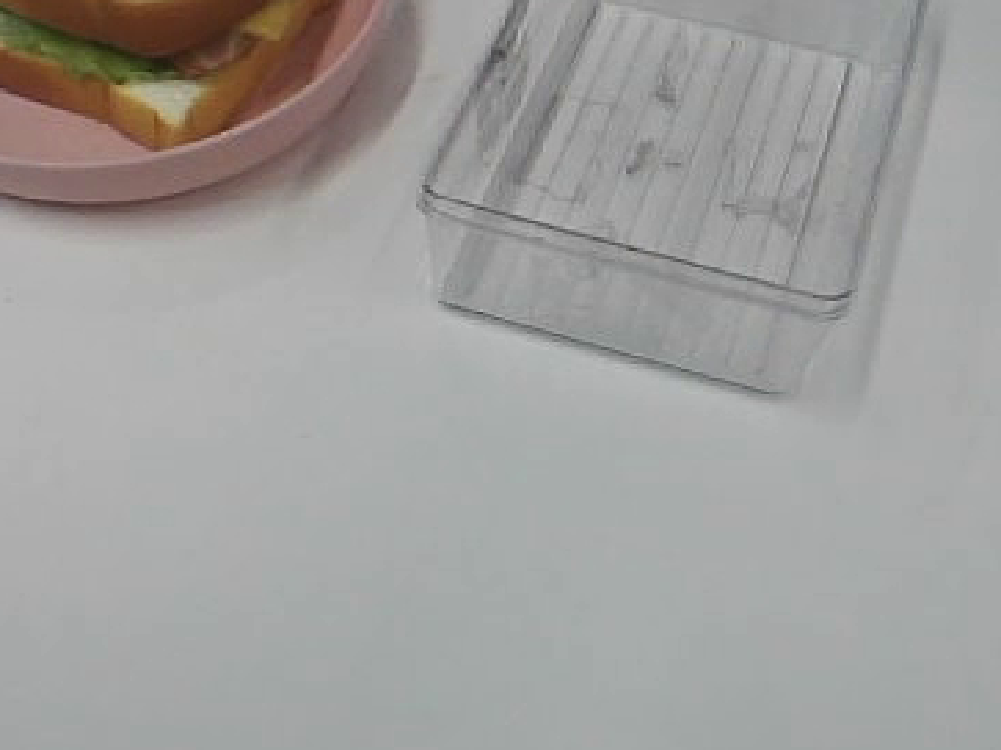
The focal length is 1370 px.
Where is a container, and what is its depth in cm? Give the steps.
Position in the image: (654, 175)
Edge pixels: (477, 77), (878, 180)
Apparent span = √((878 - 477)² + (180 - 77)²) = 414 px
Actual span ≈ 14.7 cm
Depth = focal length × actual span / apparent span = 1370 × 14.7 / 414 = 48.6 cm
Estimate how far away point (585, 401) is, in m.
0.437
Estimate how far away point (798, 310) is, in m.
0.403
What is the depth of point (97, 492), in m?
0.416
